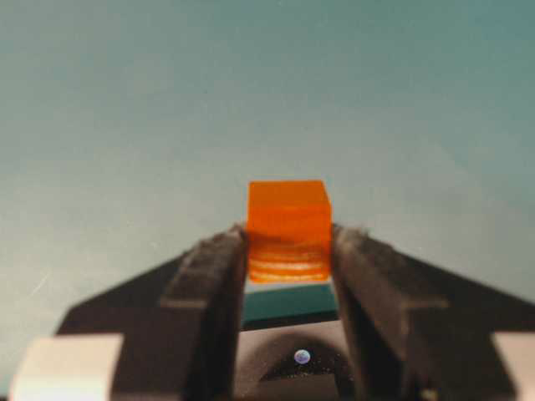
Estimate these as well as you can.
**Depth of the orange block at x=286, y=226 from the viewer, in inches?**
roughly 5.6in

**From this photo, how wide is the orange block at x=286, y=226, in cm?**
roughly 2.2cm

